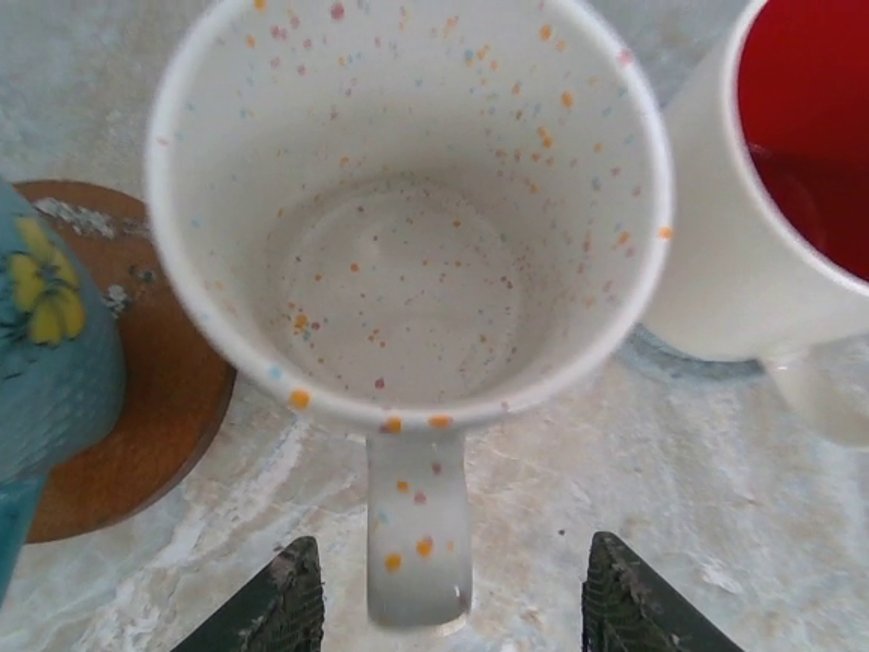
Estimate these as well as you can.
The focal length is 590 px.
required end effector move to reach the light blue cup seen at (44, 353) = 7.5 cm left / 2.6 cm up / 2.6 cm forward
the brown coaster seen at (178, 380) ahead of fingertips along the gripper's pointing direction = 8.4 cm
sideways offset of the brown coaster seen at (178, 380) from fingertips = 8.2 cm left
